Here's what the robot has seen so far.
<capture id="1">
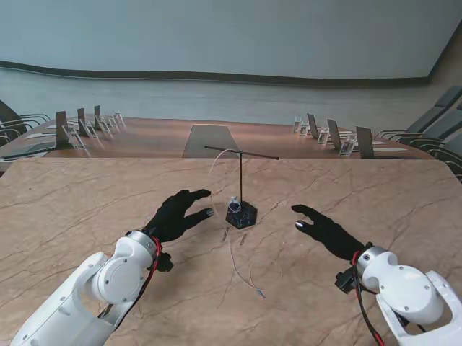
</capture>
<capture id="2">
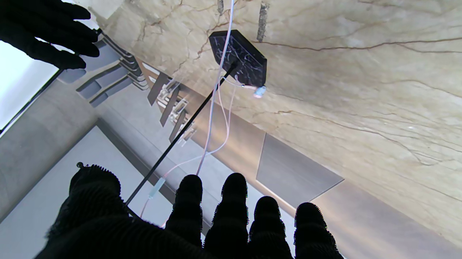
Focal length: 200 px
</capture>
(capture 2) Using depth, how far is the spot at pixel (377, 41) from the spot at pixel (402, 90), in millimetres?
51 millimetres

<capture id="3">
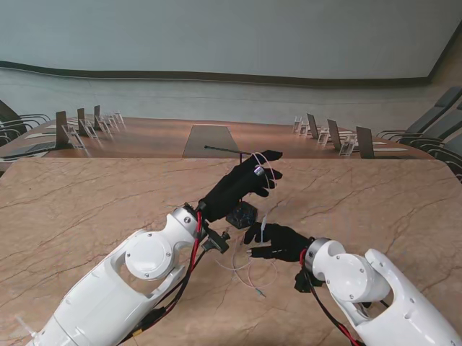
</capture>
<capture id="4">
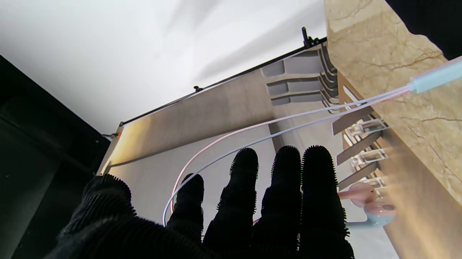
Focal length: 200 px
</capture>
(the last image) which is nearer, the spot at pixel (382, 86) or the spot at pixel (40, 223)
the spot at pixel (382, 86)

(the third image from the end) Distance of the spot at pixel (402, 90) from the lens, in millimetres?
162 millimetres

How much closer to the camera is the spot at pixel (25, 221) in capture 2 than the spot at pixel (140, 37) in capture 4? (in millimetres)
814 millimetres

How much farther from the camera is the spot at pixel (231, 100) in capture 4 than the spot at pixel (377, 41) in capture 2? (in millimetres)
800 millimetres

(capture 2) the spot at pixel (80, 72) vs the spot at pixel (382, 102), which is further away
the spot at pixel (80, 72)

